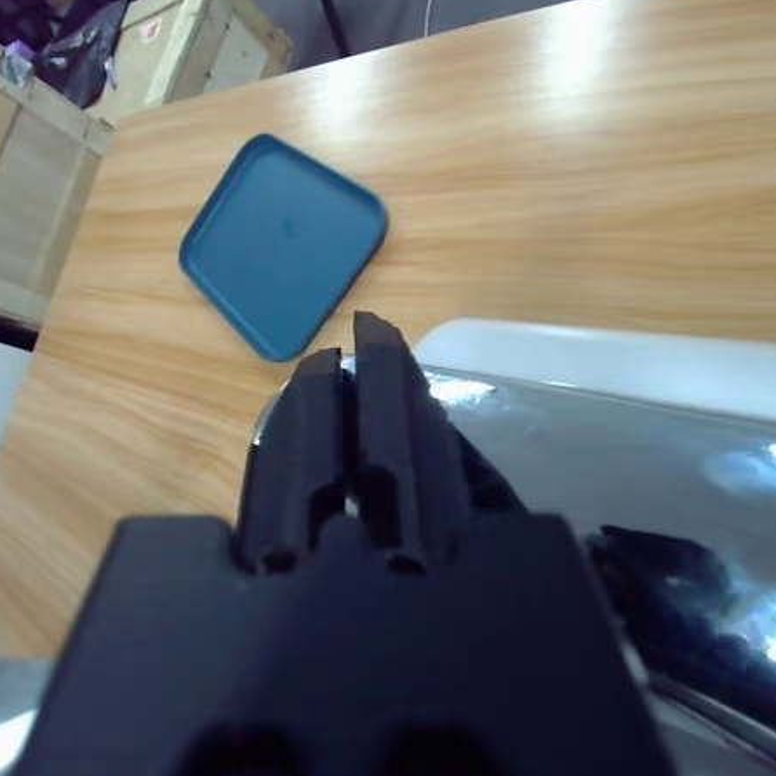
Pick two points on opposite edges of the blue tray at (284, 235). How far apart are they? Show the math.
Actual span ≈ 16.7 cm
Opposite edges: (224, 316), (330, 169)
Span in the image = sqrt((330 - 224)^2 + (316 - 169)^2) = 181 px
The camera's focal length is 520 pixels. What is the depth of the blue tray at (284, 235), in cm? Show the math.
Depth = focal length * actual span / span in the image = 520 * 16.7 / 181 = 48.0 cm
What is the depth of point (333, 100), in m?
0.500
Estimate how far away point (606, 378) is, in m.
0.106
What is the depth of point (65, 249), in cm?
111.7
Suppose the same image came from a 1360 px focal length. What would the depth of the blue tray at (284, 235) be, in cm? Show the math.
Depth = focal length * actual span / span in the image = 1360 * 16.7 / 181 = 125.5 cm
